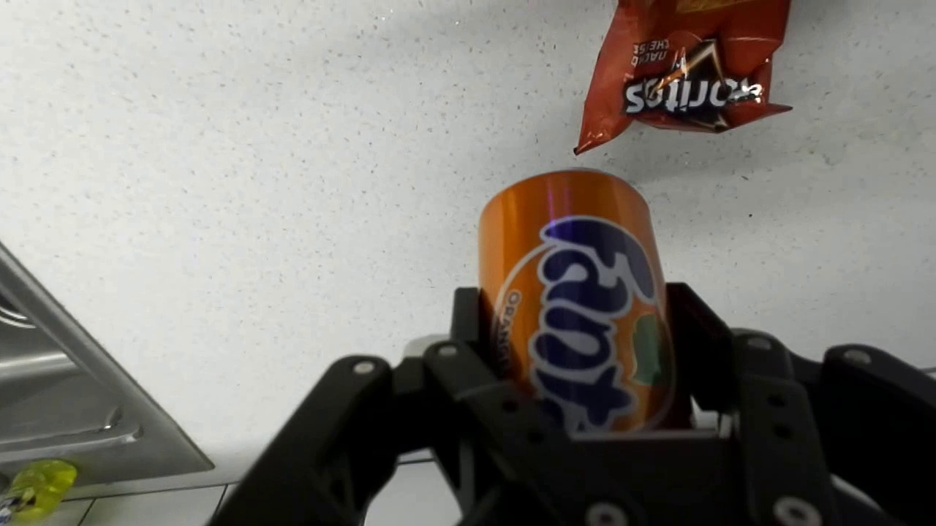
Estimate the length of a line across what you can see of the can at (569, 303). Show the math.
Physical size ≈ 5.1 cm
Edge pixels: (480, 314), (666, 293)
Size in the image = √((666 - 480)² + (314 - 293)²) = 187 px
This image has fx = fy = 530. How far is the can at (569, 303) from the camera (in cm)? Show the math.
Distance = focal length · physical size / size in the image = 530 · 5.1 / 187 = 14.5 cm
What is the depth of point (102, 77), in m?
0.366
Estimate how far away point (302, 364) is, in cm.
54.2
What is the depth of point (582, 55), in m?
0.348
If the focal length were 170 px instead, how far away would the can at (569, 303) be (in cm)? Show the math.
Distance = focal length · physical size / size in the image = 170 · 5.1 / 187 = 4.6 cm
